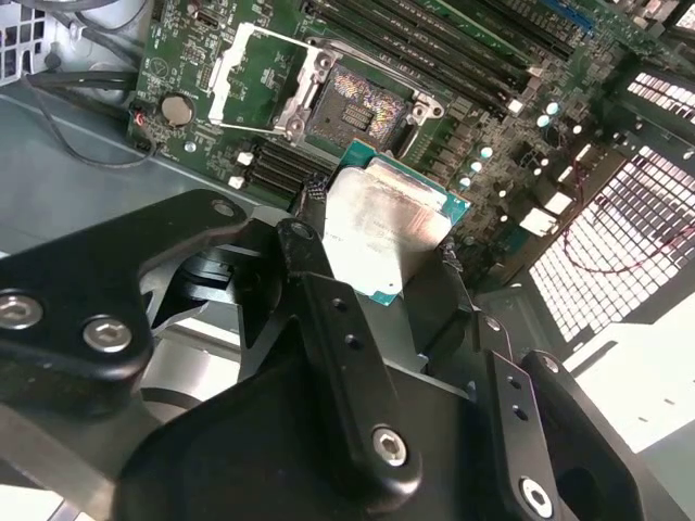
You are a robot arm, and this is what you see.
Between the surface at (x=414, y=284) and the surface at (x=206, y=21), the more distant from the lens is the surface at (x=206, y=21).
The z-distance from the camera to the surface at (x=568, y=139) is 0.298 meters.
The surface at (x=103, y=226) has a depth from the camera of 0.080 meters.
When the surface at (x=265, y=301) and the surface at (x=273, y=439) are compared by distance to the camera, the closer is the surface at (x=273, y=439).
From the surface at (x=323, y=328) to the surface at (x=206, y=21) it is 0.248 meters.
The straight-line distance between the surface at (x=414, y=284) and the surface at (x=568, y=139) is 0.218 meters.
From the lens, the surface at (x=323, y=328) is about 0.077 meters away.
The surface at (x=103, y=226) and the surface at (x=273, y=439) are 0.051 meters apart.
